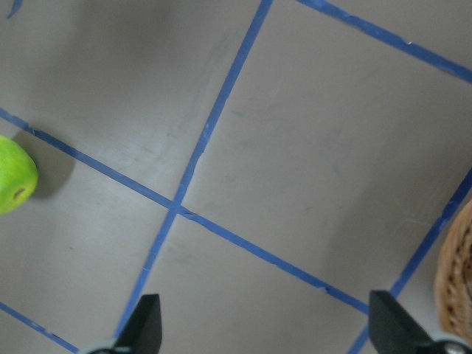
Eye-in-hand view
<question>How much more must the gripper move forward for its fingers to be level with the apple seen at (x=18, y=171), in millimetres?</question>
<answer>Around 203 millimetres</answer>
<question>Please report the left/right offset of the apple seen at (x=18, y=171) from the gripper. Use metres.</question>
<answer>Left by 0.242 metres</answer>
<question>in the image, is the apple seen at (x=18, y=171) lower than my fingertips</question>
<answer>No</answer>
